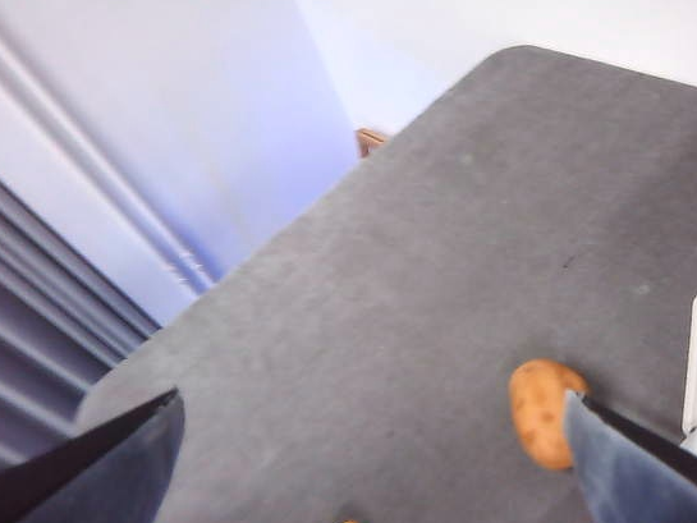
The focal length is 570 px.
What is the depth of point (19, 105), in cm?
104.1
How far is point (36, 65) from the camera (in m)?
1.021
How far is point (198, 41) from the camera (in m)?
1.120
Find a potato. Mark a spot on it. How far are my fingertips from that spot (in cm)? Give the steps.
Where the fingertips would meet: at (383, 404), depth ≈ 13.4 cm
Potato: at (542, 412), depth ≈ 43.7 cm
Ahead = object depth − fingertip depth = 43.7 − 13.4 = 30.3 cm
Right of the fingertips ≈ 12.1 cm
Down from the fingertips ≈ 6.4 cm
Total distance = √(ahead² + right² + down²) = √(30.3² + 12.1² + 6.4²) = 33.2 cm
